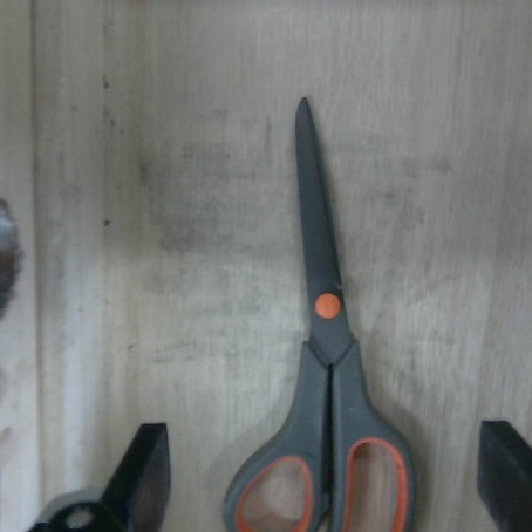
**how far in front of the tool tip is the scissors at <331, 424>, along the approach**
Around 4.0 cm to go.

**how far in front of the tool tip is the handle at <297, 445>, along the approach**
Around 3.7 cm to go.

